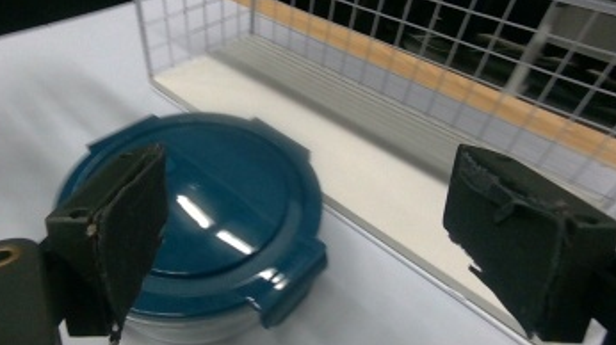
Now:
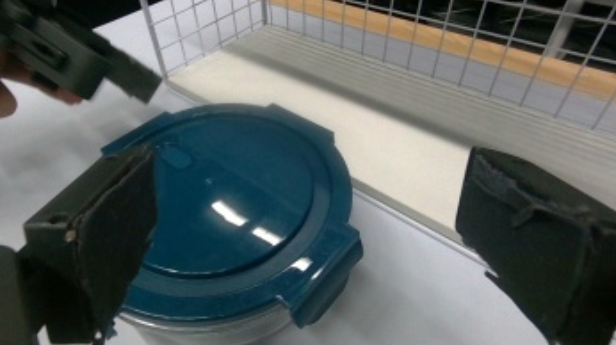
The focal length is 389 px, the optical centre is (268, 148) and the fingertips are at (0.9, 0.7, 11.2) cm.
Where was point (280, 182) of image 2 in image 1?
[257, 193]
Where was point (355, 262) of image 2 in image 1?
[319, 272]
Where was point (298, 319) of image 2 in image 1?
[265, 320]
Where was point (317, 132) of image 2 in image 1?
[295, 149]
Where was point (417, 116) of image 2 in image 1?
[387, 140]
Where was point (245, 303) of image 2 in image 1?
[217, 303]
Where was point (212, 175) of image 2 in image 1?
[196, 181]
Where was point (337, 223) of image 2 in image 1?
[306, 236]
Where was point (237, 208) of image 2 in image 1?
[217, 215]
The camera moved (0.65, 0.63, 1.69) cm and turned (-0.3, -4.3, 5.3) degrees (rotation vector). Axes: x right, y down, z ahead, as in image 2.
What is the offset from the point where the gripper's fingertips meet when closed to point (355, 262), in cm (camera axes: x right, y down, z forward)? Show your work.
Same point in image 1: (319, 272)
Lens distortion: small
With the camera's turn undone = (319, 272) rotated by (0.3, 4.3, -5.3) degrees = (360, 265)
Parallax in x = 360 - 355 = 5 px, too small to triangulate
Estimated depth: about 17.8 cm
Right of the camera = (x - centre x) * depth / focal length = (355 - 268) * 17.8 / 389 = 4.0 cm
Down from the camera = (y - centre y) * depth / focal length = (262 - 148) * 17.8 / 389 = 5.2 cm
From the fingertips = (right, down, depth) - fingertips = (4.0, 5.2, 17.8) - (0.9, 0.7, 11.2) = (3.1, 4.5, 6.6) cm
Between the fingers? no
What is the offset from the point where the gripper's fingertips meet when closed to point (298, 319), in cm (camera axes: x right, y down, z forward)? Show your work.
Same point in image 1: (265, 320)
Lens distortion: small
With the camera's turn undone = (265, 320) rotated by (0.3, 4.3, -5.3) degrees = (310, 316)
Parallax in x = 310 - 298 = 12 px
Pixels from centre = 310 - 268 = 42 px
Depth = (focal length * move right - pixels from centre * move ahead) / parallax = (389 * 0.65 - 42 * 1.69) / 12 = (252.85 - 70.98) / 12 = 181.87 / 12 = 15.2 cm
Right of the camera = (x - centre x) * depth / focal length = (298 - 268) * 15.2 / 389 = 1.2 cm
Down from the camera = (y - centre y) * depth / focal length = (319 - 148) * 15.2 / 389 = 6.7 cm
From the fingertips = (right, down, depth) - fingertips = (1.2, 6.7, 15.2) - (0.9, 0.7, 11.2) = (0.3, 6.0, 4.0) cm
Between the fingers? no
